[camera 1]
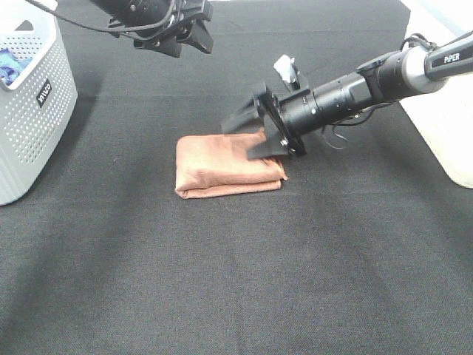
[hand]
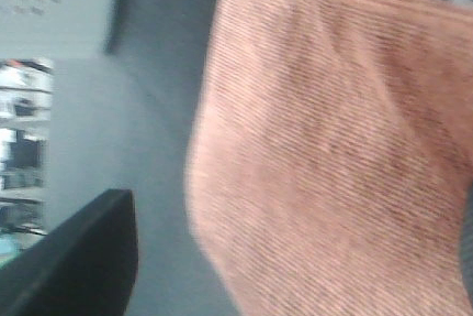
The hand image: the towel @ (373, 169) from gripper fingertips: 3.1 cm
